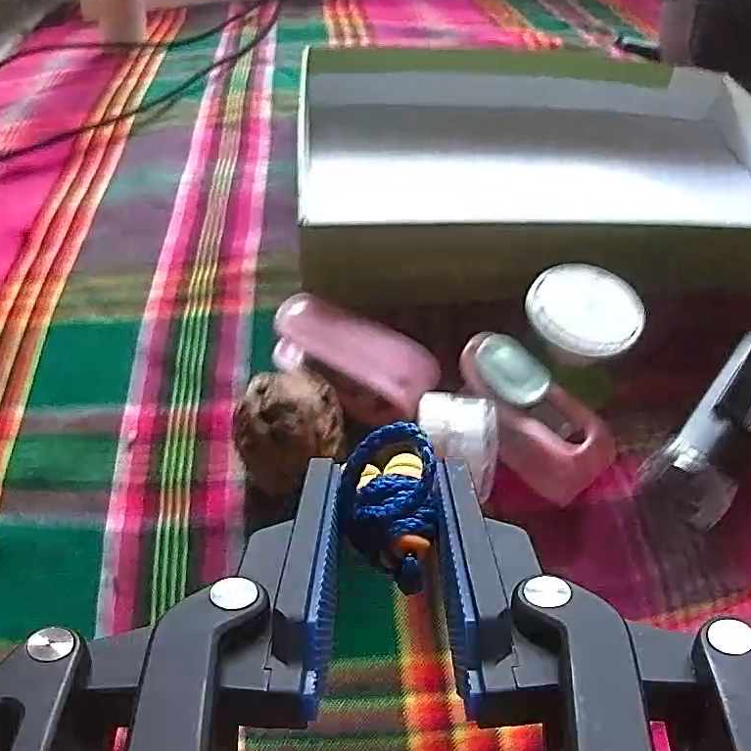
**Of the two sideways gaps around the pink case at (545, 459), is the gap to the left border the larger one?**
yes

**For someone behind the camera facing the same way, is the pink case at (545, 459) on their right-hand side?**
yes

